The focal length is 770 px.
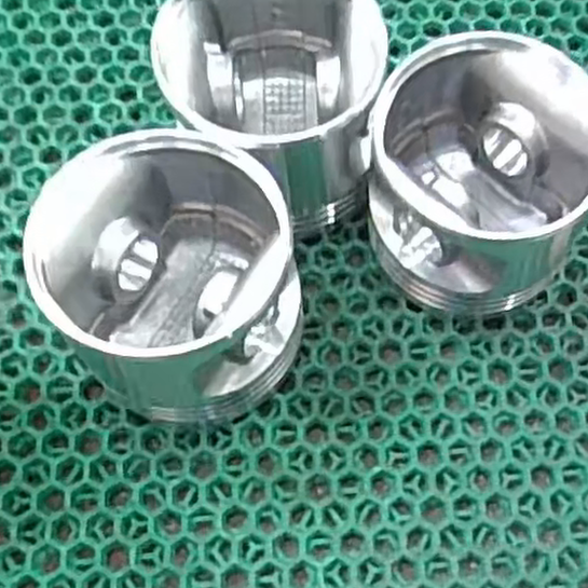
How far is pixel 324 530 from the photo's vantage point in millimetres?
270

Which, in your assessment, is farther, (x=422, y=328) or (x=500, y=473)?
(x=422, y=328)

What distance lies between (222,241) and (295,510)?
10.8 centimetres

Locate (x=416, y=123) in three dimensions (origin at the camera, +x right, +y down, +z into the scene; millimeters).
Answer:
(48, -65, 304)

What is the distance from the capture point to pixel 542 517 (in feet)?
0.872

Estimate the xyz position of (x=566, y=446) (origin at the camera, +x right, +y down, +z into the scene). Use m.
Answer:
(0.103, 0.057, 0.277)

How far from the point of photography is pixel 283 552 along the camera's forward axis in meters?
0.270

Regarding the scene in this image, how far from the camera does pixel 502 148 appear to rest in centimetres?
29.1

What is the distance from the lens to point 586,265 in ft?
1.009

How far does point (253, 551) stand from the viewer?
0.270 m

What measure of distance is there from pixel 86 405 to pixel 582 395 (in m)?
0.189

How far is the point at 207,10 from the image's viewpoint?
0.992ft

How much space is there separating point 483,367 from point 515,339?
0.062 ft

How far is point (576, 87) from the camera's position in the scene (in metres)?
0.261

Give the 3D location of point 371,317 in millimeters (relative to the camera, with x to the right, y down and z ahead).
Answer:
(31, 10, 305)

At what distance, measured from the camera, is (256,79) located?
0.339 m

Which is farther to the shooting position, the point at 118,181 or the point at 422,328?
the point at 422,328

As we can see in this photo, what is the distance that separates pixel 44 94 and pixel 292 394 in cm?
17.6

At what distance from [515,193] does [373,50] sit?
80mm

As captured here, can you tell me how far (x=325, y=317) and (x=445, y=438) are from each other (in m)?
0.067
